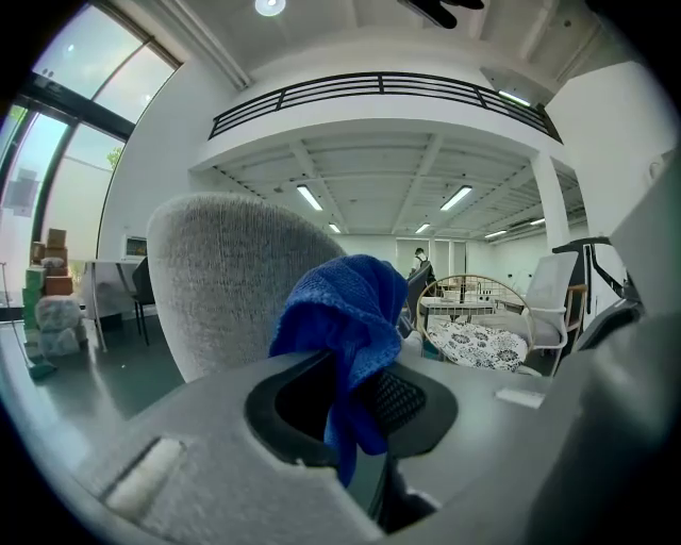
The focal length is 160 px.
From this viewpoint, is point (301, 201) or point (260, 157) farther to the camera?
point (301, 201)

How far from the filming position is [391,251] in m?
4.915

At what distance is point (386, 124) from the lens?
4.316ft

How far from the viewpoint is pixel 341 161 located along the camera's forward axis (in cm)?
238.2

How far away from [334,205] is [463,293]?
364.7cm

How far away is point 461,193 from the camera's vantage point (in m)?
2.388

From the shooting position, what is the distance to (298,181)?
287.0 cm

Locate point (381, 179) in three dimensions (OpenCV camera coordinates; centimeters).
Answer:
(77.0, -177.7, 284.1)

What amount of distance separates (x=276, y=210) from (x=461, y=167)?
333.1 cm

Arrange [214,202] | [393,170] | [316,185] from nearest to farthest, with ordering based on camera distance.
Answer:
[214,202]
[393,170]
[316,185]

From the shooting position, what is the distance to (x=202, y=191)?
2.204 metres

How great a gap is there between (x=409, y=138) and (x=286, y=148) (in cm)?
177.9

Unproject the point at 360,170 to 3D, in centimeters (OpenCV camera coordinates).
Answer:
(33.1, -180.1, 262.3)

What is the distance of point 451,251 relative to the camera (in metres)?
4.605

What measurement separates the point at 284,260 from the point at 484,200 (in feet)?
15.611

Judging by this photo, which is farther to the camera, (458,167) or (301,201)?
(301,201)

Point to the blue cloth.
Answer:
(346, 318)

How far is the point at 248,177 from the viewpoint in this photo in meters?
2.756
